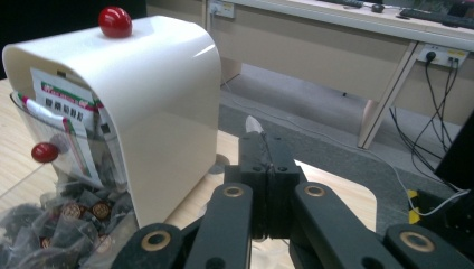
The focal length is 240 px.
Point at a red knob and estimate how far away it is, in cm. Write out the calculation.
Pixel: (45, 152)
Edge pixels: (45, 142), (45, 161)
Size in the image = 161 - 142 = 19 px
Physical size ~ 1.5 cm
Distance = focal length * physical size / size in the image = 240 * 1.5 / 19 = 18.9 cm
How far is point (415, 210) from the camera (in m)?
1.192
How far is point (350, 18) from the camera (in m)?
1.240
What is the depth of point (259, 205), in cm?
8.1
